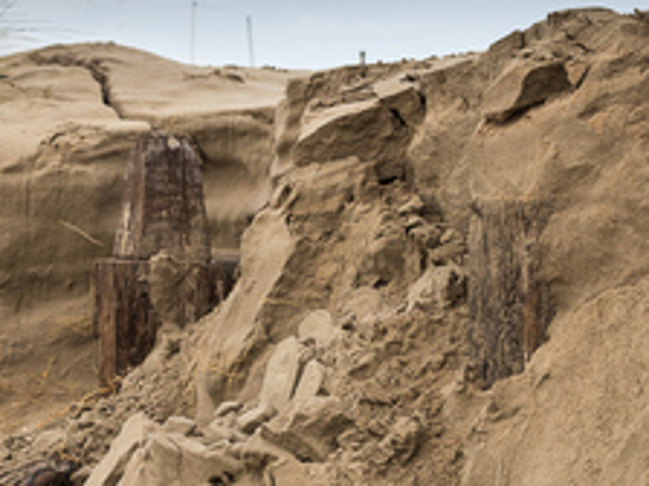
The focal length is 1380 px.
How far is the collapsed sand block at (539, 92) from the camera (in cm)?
471.9
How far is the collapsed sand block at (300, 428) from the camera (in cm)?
460.5
